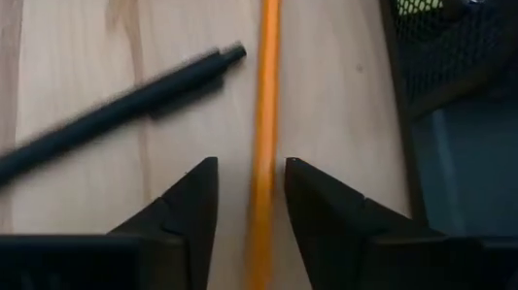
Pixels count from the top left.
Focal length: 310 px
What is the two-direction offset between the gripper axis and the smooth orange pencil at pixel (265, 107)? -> 6 mm to the right, then 21 mm up.
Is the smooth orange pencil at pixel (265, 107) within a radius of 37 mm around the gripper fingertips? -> Yes.
